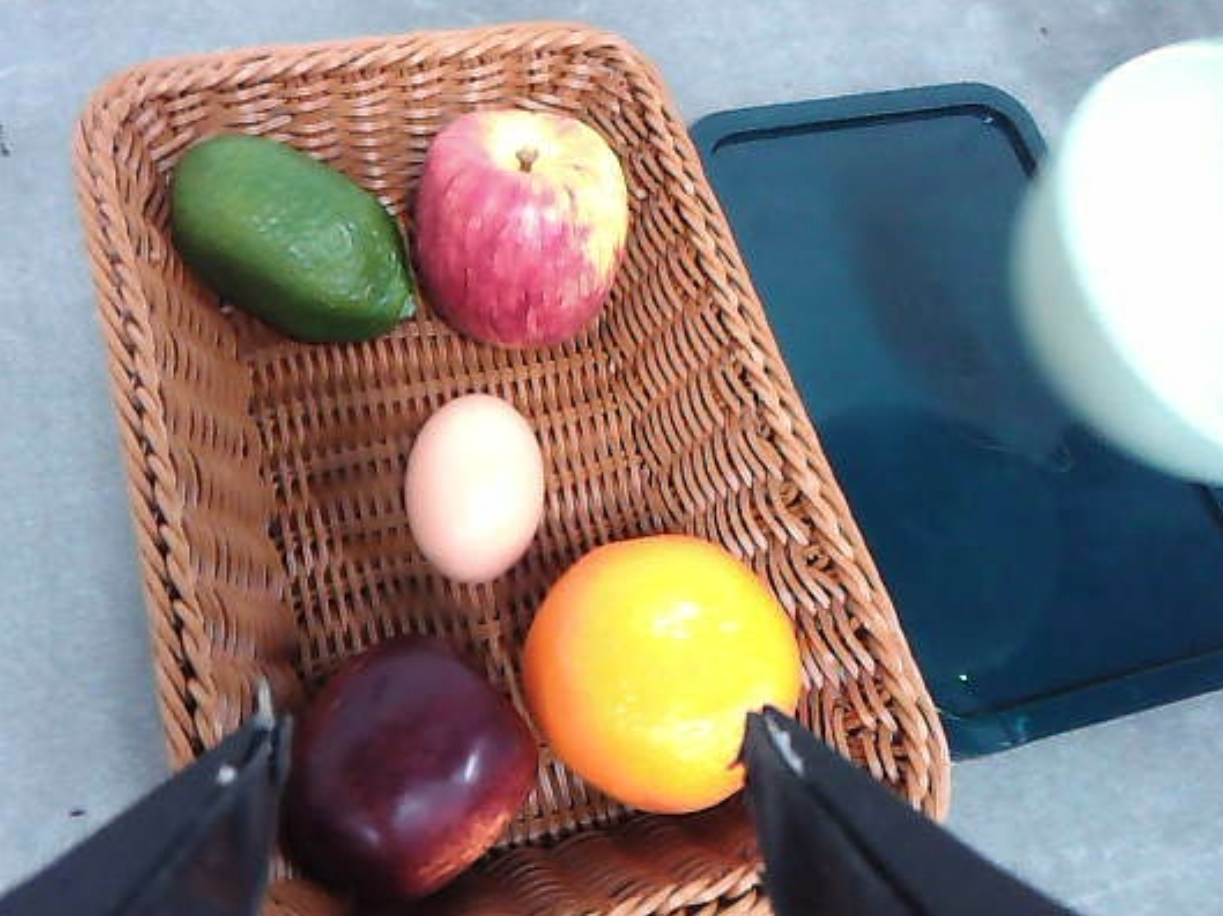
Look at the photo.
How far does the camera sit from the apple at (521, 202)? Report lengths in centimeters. 31.7 cm
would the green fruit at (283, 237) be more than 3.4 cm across yes
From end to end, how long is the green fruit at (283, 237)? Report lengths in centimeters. 8.4 cm
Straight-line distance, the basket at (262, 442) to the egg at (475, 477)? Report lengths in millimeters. 84 mm
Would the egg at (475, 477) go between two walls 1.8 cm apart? no
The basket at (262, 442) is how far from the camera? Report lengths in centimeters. 35.3 cm
